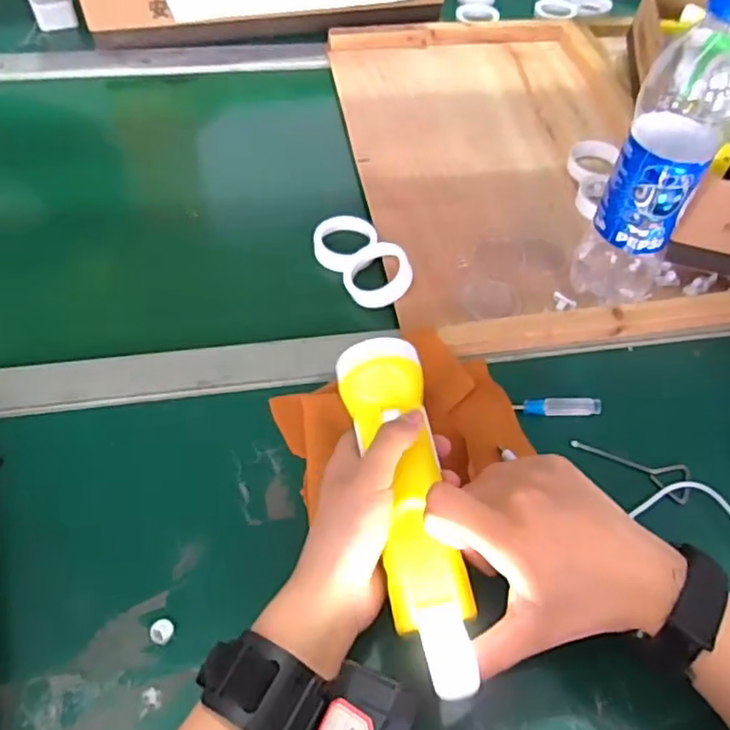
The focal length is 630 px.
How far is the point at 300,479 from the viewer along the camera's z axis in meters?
0.410

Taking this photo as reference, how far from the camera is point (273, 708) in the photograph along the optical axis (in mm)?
279

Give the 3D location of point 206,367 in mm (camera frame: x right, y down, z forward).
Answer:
(-113, 2, 464)

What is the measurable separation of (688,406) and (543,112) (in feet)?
1.207

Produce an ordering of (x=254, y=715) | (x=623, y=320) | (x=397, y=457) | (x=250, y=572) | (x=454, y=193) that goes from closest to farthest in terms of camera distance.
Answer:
1. (x=254, y=715)
2. (x=397, y=457)
3. (x=250, y=572)
4. (x=623, y=320)
5. (x=454, y=193)

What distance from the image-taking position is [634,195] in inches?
16.35

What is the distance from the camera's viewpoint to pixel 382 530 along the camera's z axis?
0.326m

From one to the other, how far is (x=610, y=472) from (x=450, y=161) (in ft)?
1.128

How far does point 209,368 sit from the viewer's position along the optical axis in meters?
0.463

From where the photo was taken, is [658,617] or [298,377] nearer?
[658,617]

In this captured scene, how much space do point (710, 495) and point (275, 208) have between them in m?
0.630

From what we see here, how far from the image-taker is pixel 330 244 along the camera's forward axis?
537mm

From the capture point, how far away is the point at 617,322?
1.552 ft

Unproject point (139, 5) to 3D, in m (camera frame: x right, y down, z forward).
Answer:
(-0.243, -0.394, 0.700)

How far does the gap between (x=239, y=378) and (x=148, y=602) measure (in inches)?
6.41

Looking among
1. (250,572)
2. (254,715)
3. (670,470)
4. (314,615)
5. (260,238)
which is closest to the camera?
(254,715)

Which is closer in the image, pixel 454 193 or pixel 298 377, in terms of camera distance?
pixel 298 377

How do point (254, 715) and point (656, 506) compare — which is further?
point (656, 506)

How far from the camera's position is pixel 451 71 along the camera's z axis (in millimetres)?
725

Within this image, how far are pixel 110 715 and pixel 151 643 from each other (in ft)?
0.121

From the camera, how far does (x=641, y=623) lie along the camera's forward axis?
0.287m

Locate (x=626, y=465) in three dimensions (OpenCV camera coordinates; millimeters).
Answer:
(180, 68, 419)

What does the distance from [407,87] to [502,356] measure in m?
0.388
